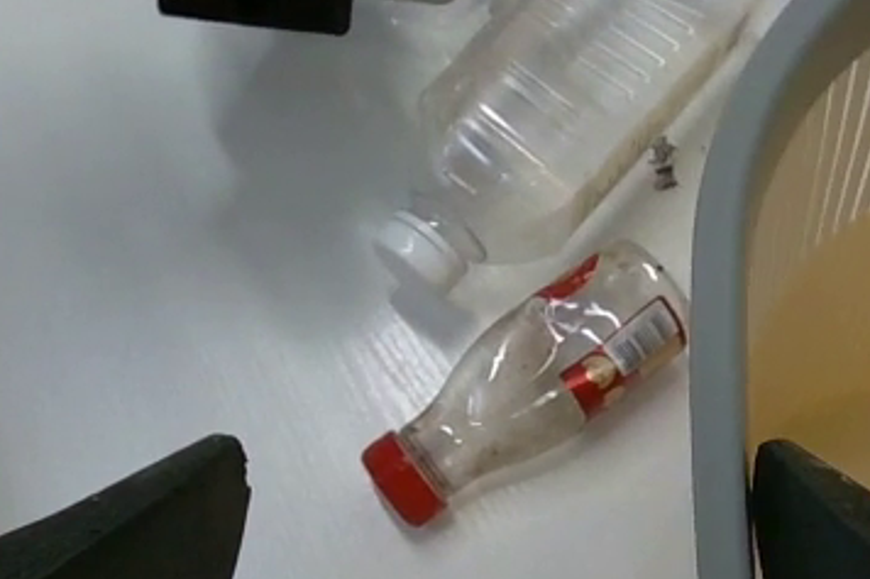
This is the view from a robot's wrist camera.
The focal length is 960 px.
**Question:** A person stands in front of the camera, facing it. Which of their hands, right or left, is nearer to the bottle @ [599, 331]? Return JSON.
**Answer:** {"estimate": "left"}

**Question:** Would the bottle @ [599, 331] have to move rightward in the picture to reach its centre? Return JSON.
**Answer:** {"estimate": "no"}

